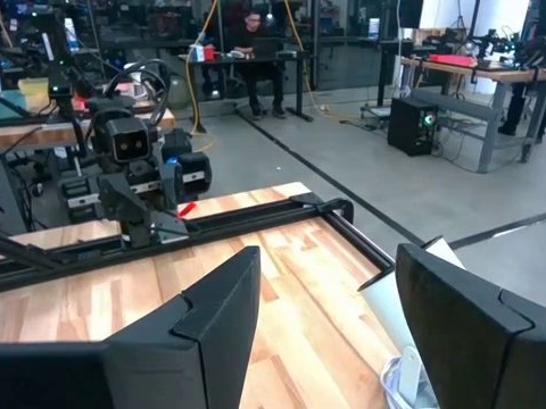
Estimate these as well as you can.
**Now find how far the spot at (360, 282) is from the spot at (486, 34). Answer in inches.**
137 in

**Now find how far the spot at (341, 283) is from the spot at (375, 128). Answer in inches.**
155 in

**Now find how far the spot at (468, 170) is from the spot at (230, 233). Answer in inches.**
119 in

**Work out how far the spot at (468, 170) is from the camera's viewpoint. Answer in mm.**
3137 mm

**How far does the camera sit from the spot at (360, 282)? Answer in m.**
0.60 m

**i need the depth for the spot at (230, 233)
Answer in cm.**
74 cm

